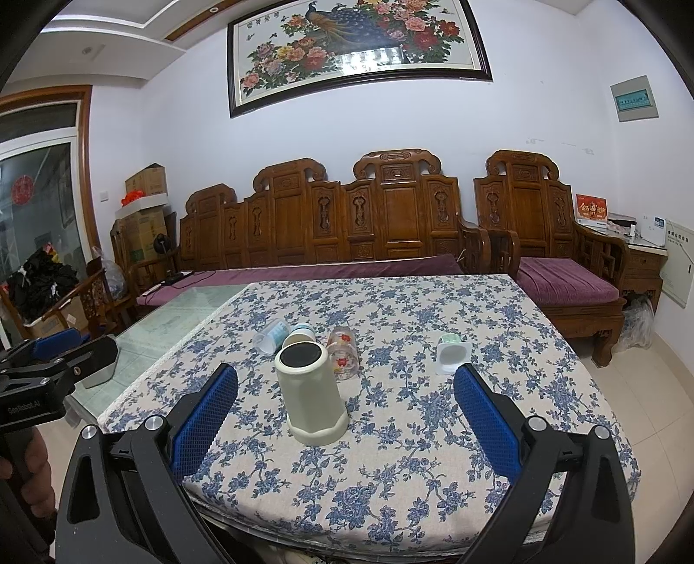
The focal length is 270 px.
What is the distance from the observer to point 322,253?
164.2cm

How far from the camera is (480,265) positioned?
92.1 cm

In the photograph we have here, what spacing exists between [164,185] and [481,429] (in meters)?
2.64

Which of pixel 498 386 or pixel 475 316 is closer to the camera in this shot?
pixel 498 386

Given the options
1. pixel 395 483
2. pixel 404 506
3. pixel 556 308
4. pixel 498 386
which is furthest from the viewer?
pixel 556 308

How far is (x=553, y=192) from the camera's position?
1.19 metres

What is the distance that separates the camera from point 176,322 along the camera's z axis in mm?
790

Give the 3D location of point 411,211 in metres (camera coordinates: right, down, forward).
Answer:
(0.381, -0.467, 1.476)

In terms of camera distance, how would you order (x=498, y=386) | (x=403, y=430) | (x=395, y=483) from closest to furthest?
(x=395, y=483) < (x=403, y=430) < (x=498, y=386)

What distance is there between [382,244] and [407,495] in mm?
1406

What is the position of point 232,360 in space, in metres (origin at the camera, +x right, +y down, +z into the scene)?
(-0.257, 0.156, 0.556)

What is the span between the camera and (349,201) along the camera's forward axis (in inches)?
61.28

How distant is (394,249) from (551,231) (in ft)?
3.32

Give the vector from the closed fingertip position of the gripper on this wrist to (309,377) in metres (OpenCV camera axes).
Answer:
(-0.044, 0.063, 0.171)

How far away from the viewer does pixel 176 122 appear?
1.64 m

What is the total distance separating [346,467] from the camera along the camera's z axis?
296mm

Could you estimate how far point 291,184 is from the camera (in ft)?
5.31

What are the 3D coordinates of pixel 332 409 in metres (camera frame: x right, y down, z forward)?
(-0.017, 0.155, 0.331)

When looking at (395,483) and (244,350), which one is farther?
(244,350)

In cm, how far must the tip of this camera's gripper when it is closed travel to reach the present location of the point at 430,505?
25.1

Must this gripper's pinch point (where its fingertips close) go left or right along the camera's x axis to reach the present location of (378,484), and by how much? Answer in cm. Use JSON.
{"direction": "right", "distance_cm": 3.9}

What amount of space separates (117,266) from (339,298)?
1854 mm

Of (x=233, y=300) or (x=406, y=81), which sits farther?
(x=406, y=81)

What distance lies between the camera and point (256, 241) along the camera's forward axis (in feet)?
5.76

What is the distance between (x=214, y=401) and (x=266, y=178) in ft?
6.01

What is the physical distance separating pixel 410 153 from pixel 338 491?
1.61m

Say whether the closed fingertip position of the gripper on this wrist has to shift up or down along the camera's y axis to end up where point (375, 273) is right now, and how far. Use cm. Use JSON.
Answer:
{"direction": "up", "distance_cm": 13.2}
